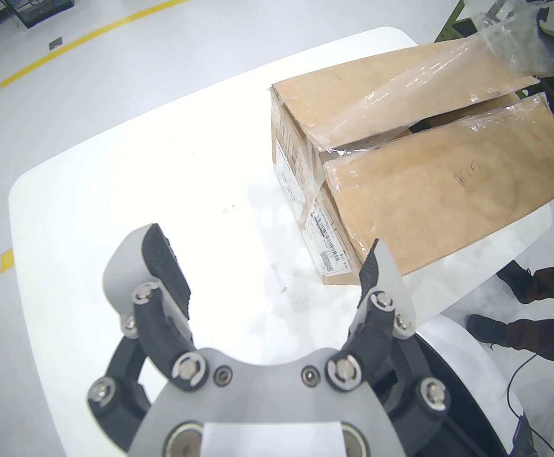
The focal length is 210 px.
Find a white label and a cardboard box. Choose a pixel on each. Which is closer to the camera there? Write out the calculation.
White label: pixel (326, 249), depth ≈ 25.8 cm
Cardboard box: pixel (364, 104), depth ≈ 22.1 cm
Comparison: 22.1 < 25.8
Closer: cardboard box
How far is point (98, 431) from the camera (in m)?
0.282
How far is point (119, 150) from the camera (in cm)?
40.5
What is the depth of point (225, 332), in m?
0.320
